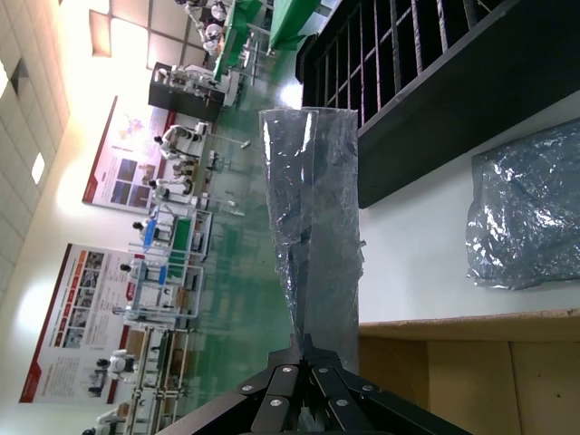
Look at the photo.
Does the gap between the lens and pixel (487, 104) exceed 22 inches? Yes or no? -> no
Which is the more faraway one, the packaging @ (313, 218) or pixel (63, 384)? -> pixel (63, 384)
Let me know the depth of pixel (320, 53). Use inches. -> approx. 25.6 inches
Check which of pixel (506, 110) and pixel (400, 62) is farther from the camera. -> pixel (400, 62)
